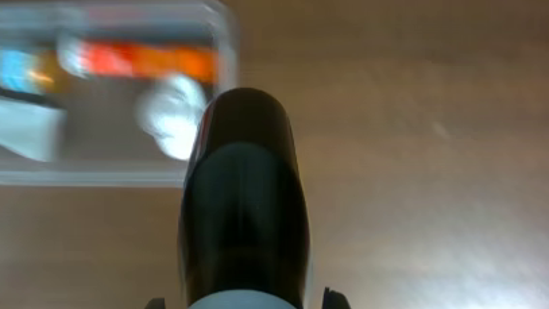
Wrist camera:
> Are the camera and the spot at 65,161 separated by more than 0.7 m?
no
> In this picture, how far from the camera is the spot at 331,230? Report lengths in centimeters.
Roughly 41.3 cm.
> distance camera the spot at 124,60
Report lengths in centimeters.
36.7 cm.
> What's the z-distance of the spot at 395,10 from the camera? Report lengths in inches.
It's about 15.7 in away.
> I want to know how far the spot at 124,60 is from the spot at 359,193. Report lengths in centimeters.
24.1 cm or so.
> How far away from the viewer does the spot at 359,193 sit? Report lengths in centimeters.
Somewhere near 41.1 cm.
